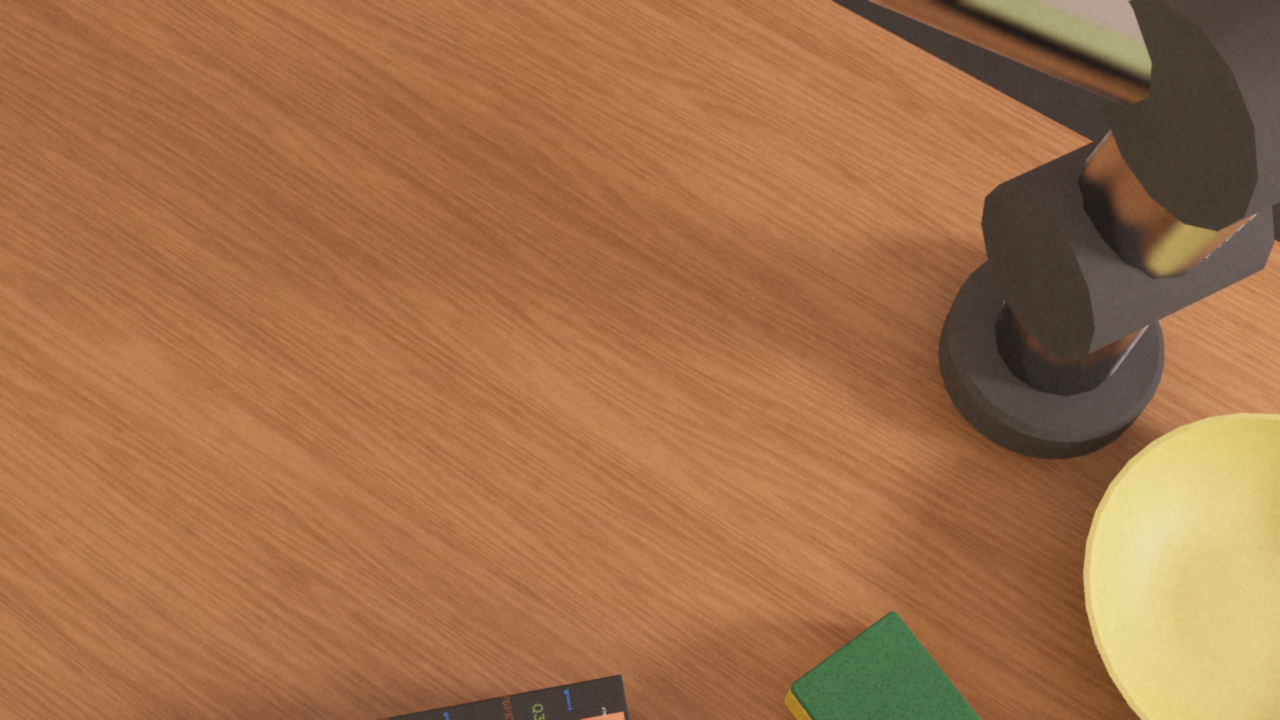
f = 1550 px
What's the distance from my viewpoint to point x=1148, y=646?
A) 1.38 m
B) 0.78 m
B
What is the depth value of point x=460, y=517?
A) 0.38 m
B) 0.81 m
B
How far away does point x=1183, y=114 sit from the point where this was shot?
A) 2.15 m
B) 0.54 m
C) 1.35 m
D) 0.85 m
B
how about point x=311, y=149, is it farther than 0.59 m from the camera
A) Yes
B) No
A
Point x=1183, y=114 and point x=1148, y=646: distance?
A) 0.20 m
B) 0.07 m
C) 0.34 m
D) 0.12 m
C
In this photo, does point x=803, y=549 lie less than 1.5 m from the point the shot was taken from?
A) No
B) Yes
B
